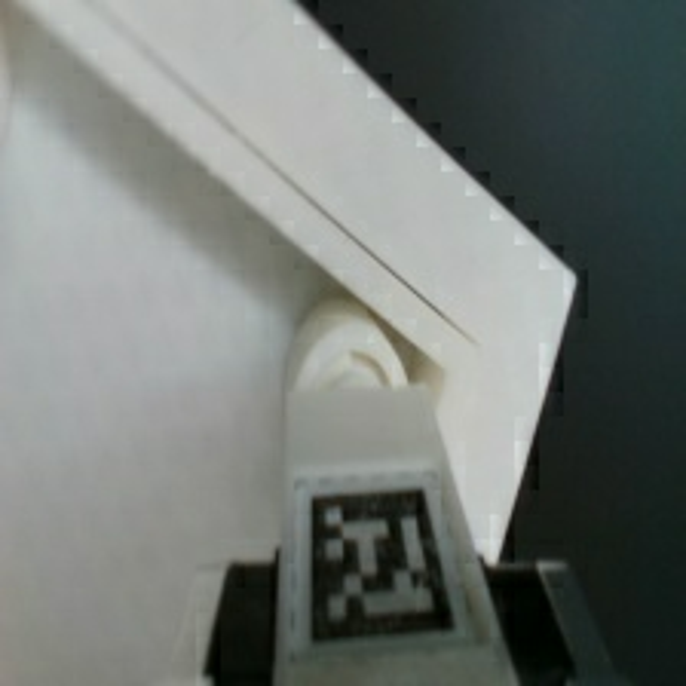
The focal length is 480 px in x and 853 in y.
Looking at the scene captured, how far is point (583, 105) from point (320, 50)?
0.091 metres

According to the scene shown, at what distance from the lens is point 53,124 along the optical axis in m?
0.132

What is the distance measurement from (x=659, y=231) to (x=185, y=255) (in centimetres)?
15.3

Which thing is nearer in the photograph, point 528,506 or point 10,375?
point 10,375

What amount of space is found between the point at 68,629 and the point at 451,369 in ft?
0.402

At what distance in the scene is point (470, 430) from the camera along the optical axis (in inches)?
5.05

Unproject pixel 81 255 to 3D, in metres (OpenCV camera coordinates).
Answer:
(-0.075, -0.013, 0.137)

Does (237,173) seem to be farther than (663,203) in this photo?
No

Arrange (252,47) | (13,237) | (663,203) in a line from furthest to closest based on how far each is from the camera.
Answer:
(663,203)
(13,237)
(252,47)

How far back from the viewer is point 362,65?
0.469ft

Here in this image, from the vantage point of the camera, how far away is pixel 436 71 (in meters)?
0.146

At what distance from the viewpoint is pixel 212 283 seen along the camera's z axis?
143 mm

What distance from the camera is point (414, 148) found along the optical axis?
11.8cm

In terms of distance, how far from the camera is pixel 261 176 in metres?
0.114

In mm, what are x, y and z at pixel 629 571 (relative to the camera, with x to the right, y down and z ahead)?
(101, 47, 175)

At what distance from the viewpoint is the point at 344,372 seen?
125mm

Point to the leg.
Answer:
[372,522]

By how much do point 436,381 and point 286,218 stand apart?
0.150 ft
